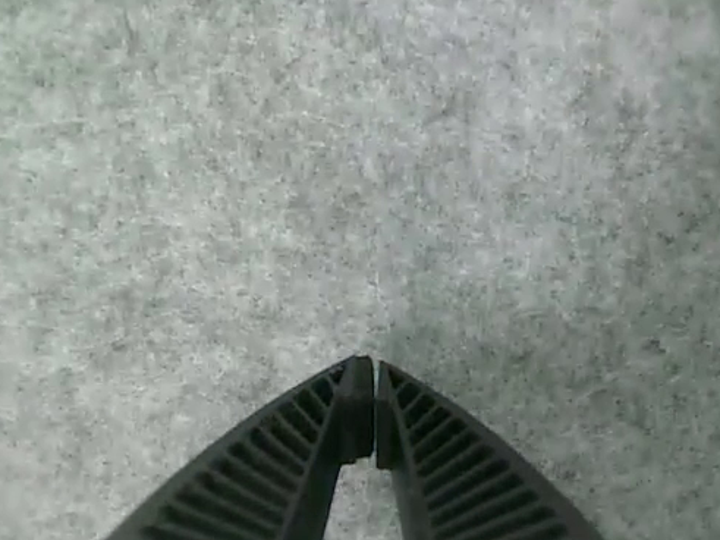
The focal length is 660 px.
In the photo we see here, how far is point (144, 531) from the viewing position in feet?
0.286

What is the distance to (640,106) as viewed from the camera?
13.3cm

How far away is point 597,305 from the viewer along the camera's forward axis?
0.426 ft

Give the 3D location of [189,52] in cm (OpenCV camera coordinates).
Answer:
(-3.6, -4.7, 14.6)

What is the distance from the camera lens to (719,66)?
0.132 m

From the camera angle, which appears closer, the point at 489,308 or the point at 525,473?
the point at 525,473

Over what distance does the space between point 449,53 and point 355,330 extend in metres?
0.061

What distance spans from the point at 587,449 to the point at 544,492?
41mm

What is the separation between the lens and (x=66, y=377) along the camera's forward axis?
14.2 centimetres

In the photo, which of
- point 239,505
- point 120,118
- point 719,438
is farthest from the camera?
point 120,118

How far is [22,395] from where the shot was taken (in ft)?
0.467

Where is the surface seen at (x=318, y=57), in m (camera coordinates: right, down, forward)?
(-0.009, -0.045, 0.142)

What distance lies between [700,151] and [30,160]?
0.140 meters

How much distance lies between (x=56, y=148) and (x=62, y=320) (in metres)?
0.036

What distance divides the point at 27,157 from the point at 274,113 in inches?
2.10

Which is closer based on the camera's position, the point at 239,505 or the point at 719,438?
the point at 239,505

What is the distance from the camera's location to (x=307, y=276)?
13.7cm

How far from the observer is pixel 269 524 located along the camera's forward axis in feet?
0.294

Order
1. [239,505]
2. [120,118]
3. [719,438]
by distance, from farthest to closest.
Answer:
[120,118], [719,438], [239,505]

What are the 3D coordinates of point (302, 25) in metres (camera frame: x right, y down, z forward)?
(-0.012, -0.052, 0.143)

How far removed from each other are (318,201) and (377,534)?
2.66 inches

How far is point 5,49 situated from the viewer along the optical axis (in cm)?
15.1
